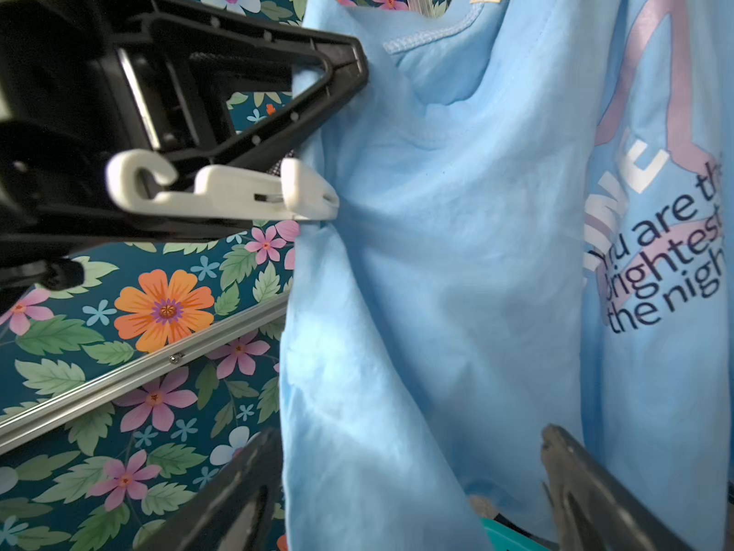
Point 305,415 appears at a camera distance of 4.2 in.
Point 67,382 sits 18.1 in from the camera.
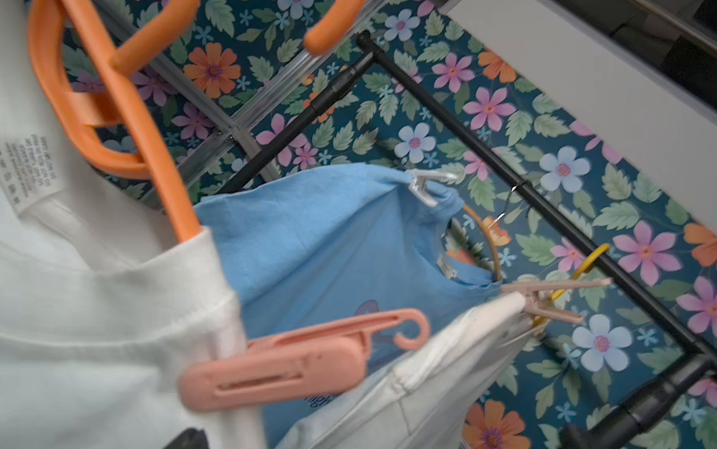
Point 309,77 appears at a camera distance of 35.8 in.
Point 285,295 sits 13.8 in from the camera.
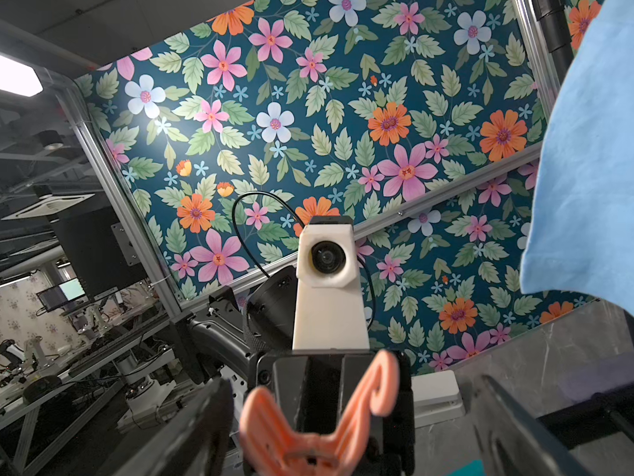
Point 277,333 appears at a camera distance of 10.6 in.
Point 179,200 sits 29.1 in from the camera.
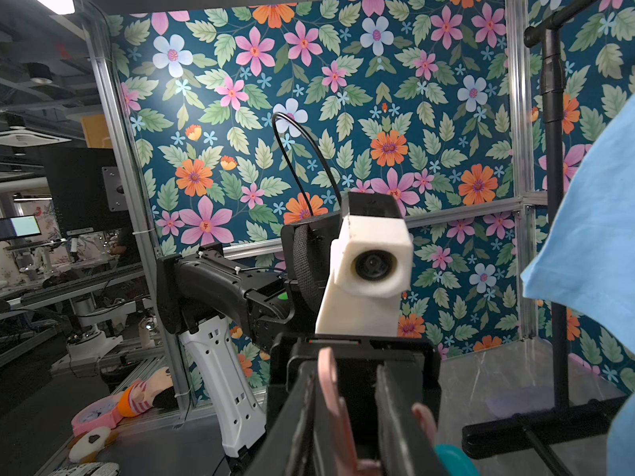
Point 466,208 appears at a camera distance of 28.2 in.
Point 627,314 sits 6.6 in from the camera.
